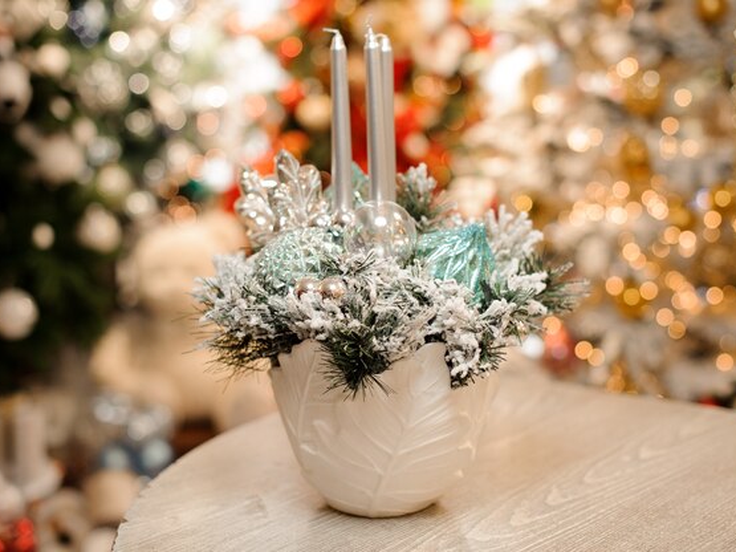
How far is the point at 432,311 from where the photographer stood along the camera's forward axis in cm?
83

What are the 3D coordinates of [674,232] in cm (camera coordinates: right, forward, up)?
(83, 238, 12)

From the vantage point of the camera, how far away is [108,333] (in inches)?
104

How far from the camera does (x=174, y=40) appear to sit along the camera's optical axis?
282cm

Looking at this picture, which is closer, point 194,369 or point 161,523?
point 161,523

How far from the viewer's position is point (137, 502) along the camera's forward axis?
3.29ft

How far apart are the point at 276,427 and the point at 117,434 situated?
1.49 metres

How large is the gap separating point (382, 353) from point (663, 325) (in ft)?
5.94

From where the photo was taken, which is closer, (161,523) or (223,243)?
(161,523)

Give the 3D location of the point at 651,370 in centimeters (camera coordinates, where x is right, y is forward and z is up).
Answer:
(78, 242, -26)

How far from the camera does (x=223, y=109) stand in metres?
3.03

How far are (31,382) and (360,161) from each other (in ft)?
3.92

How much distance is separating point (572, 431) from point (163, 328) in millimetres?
1866

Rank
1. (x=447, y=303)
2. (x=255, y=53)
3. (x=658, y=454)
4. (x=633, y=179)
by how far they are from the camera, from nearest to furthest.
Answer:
(x=447, y=303), (x=658, y=454), (x=633, y=179), (x=255, y=53)

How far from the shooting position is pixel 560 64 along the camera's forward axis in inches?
110

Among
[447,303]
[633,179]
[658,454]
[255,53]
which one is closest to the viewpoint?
[447,303]

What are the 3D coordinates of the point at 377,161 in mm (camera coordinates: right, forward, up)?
(10, 914, 119)

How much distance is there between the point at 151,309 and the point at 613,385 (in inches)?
56.0

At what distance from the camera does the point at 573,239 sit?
2449 mm

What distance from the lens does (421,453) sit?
2.93 feet

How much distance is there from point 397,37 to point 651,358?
1221 millimetres

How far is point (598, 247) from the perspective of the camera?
2395mm

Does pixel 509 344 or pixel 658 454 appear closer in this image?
pixel 509 344
